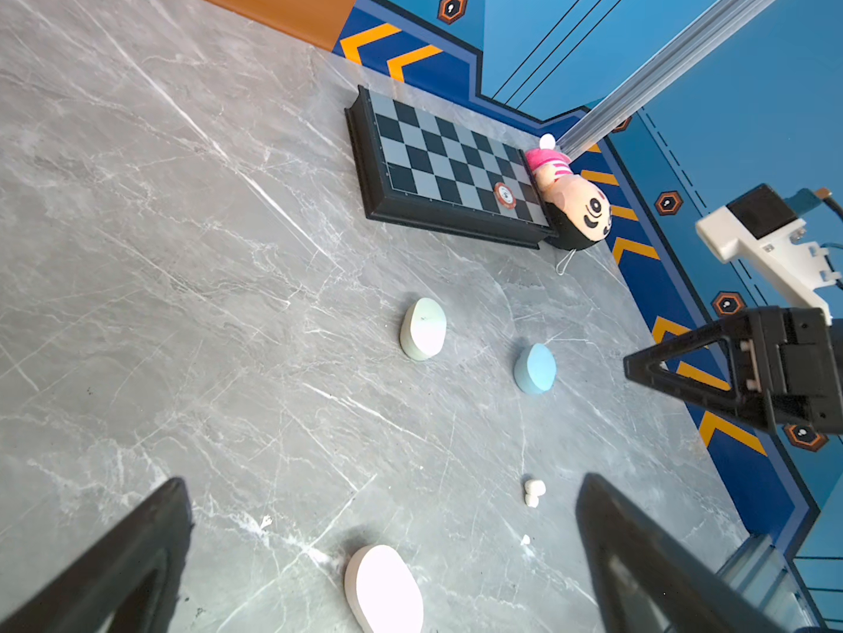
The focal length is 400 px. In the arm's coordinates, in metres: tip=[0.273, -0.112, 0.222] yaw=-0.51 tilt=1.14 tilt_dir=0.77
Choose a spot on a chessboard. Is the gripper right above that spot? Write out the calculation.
Chessboard: at (444, 179)
Going straight down, the gripper lands at: (198, 536)
Error right in the picture: about 0.195 m
Error up in the picture: about 0.353 m
Picture right, in the arm's axes = (cos(yaw), sin(yaw)) = (cos(-0.51), sin(-0.51)) = (0.873, -0.488)
Picture up, in the arm's axes = (-sin(yaw), cos(yaw)) = (0.488, 0.873)
Move = error right * picture right + error up * picture up = 0.195 * (0.873, -0.488) + 0.353 * (0.488, 0.873) = (0.342, 0.213) m
New position = tip + move = (0.273, -0.112) + (0.342, 0.213) = (0.615, 0.101) m
Distance to move = sqrt(0.342^2 + 0.213^2) = 0.403 m
Lined up (within 0.02 m)? 0.403 >= 0.02, so no
